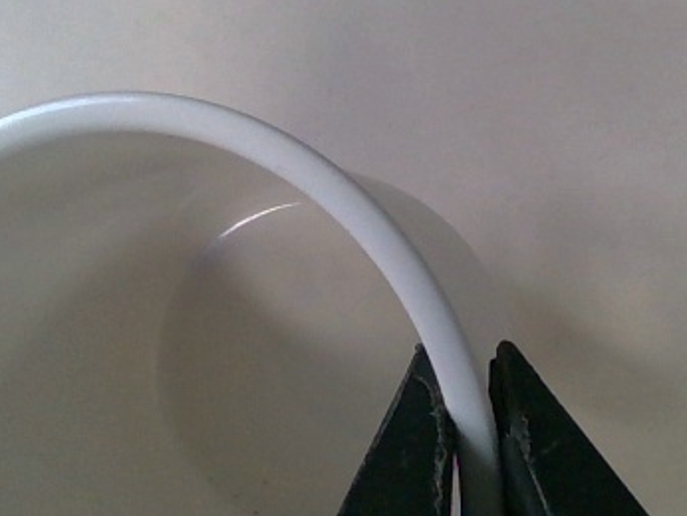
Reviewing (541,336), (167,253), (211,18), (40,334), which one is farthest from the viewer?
(211,18)

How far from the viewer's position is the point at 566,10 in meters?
0.21

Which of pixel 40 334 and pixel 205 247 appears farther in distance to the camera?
pixel 205 247

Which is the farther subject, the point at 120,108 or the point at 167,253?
the point at 167,253

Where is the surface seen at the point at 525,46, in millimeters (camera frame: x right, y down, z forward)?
(49, -57, 208)

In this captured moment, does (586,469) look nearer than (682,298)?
Yes

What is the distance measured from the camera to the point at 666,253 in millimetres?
198

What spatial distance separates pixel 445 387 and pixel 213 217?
4.32 inches

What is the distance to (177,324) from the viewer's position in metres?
0.19

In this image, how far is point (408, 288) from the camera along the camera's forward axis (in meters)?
0.09

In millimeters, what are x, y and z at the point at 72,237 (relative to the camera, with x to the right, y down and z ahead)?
(-48, -4, 144)

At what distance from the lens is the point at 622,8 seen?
20.3 cm

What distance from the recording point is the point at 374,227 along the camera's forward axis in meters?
0.09

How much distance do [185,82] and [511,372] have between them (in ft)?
0.52

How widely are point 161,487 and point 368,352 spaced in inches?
2.15

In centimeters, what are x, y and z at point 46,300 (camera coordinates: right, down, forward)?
(-5.4, 0.7, 15.0)

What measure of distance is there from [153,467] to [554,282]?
0.11 metres

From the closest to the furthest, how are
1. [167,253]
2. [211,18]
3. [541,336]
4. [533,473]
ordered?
[533,473]
[167,253]
[541,336]
[211,18]

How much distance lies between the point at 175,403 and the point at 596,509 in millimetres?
132

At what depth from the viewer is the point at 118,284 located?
0.17m

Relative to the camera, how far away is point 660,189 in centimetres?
19.9

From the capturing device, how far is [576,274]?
202 mm

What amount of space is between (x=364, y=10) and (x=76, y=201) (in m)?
0.12
